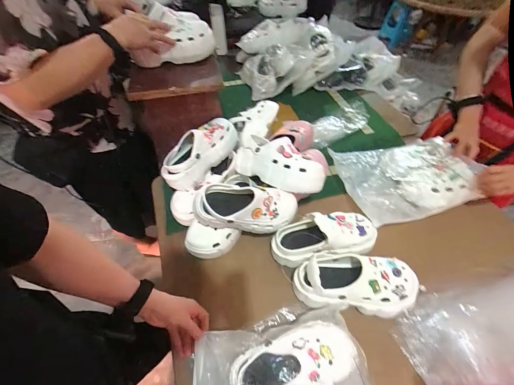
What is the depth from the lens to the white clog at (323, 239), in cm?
61.9
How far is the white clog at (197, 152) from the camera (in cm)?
71.0
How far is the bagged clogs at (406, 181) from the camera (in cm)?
73.1
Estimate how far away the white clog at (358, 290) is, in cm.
56.5
